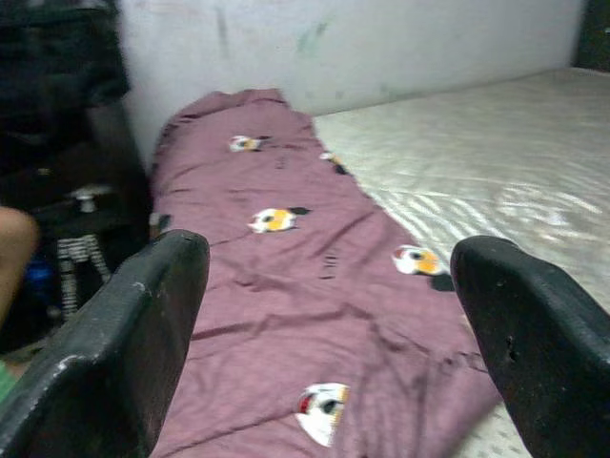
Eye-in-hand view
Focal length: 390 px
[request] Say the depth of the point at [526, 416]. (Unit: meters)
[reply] Somewhere near 0.072 m.
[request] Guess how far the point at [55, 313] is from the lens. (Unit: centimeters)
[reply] It's 106.5 cm away.
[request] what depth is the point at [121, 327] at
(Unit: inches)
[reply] Approximately 2.3 in.
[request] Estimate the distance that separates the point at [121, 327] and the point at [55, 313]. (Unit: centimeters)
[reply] Straight line: 122.8 cm.
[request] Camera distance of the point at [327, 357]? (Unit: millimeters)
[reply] 488 mm, roughly.
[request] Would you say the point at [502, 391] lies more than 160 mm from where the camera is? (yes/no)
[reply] No
